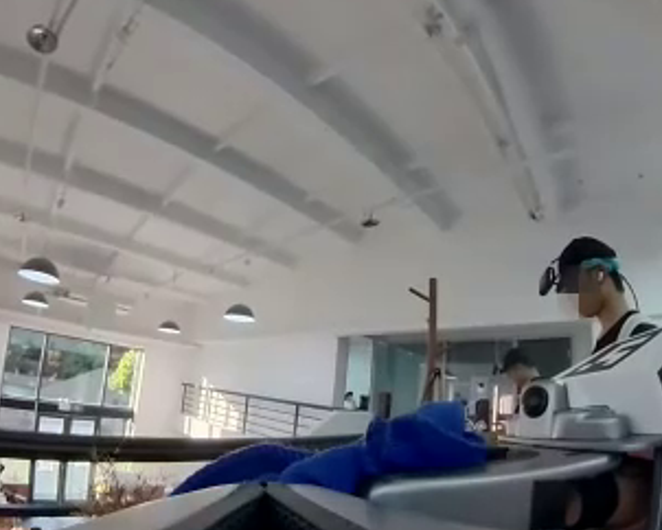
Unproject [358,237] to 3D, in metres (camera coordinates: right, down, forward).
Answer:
(0.458, -0.458, 5.618)

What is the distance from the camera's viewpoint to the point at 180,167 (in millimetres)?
3945

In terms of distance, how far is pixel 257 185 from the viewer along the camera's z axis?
13.727ft

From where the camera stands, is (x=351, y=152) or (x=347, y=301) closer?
(x=351, y=152)

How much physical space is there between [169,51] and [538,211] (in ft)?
13.90

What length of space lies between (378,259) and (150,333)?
519.3 cm

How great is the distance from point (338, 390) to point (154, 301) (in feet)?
15.10

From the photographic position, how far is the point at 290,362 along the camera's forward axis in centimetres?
594.7

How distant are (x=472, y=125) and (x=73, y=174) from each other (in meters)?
4.75

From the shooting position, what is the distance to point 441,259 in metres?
4.75

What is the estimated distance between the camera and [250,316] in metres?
5.28

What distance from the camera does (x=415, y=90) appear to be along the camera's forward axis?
9.379ft

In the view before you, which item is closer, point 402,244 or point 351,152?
point 351,152

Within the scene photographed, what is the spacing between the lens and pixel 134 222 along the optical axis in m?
4.81

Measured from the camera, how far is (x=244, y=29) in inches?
91.00

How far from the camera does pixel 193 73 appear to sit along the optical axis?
108.24 inches

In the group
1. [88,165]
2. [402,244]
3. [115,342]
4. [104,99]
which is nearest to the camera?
[104,99]

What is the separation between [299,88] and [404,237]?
2.95m

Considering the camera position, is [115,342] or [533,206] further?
[115,342]

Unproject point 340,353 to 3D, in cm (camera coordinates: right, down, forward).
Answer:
(19.8, 152.0, 559.3)

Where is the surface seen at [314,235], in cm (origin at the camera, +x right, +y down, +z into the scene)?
(-26.1, -48.8, 546.3)

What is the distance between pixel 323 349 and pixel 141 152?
164.92 inches

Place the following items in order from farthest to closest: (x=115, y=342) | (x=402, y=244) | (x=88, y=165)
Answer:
1. (x=115, y=342)
2. (x=402, y=244)
3. (x=88, y=165)
